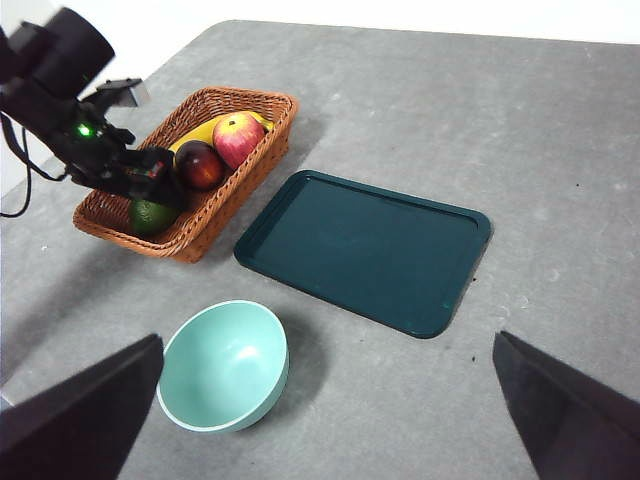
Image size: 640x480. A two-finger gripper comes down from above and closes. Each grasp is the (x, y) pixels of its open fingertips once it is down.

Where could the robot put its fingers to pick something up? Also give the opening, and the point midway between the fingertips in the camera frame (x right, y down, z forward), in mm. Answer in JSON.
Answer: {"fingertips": [[178, 442], [236, 378]], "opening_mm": 69, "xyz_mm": [-105, 150, 398]}

